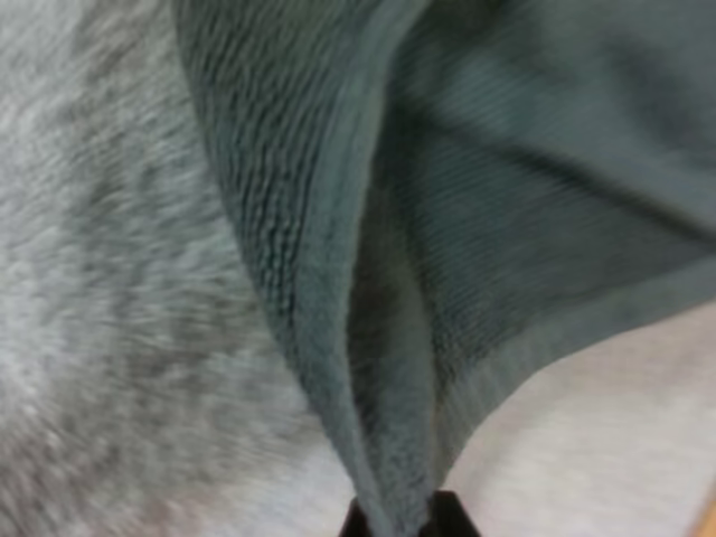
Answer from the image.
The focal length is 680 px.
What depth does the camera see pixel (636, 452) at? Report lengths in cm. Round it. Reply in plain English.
Somewhere near 24 cm.

